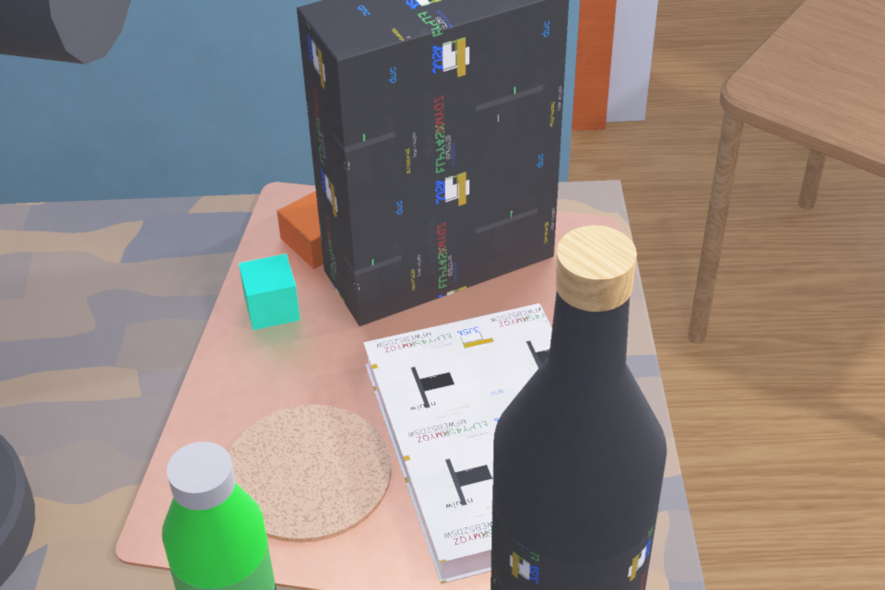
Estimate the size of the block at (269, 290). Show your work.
Actual span ≈ 4.5 cm
Edges: (263, 258), (276, 325)
Apparent span = √((276 - 263)² + (325 - 258)²) = 68 px
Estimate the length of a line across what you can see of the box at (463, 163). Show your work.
Actual span ≈ 16.0 cm
Edges: (312, 163), (559, 163)
Apparent span = 559 - 312 = 247 px
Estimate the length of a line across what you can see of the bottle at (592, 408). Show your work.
Actual span ≈ 6.2 cm
Edges: (507, 406), (651, 410)
Apparent span = √((651 - 507)² + (410 - 406)²) = 144 px
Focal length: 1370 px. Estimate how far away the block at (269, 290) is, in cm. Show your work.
Distance from the camera = focal length × actual span / apparent span = 1370 × 4.5 / 68 = 90.7 cm
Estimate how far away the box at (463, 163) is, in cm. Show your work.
Distance from the camera = focal length × actual span / apparent span = 1370 × 16.0 / 247 = 88.7 cm
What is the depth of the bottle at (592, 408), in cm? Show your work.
Distance from the camera = focal length × actual span / apparent span = 1370 × 6.2 / 144 = 59.0 cm
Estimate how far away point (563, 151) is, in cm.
141.5
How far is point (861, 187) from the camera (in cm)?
233.6
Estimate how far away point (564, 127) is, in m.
1.39
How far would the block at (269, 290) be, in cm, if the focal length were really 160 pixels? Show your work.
Distance from the camera = focal length × actual span / apparent span = 160 × 4.5 / 68 = 10.6 cm
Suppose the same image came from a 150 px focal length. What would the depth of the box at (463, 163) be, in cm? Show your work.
Distance from the camera = focal length × actual span / apparent span = 150 × 16.0 / 247 = 9.7 cm
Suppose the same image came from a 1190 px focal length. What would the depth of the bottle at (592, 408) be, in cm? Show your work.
Distance from the camera = focal length × actual span / apparent span = 1190 × 6.2 / 144 = 51.2 cm
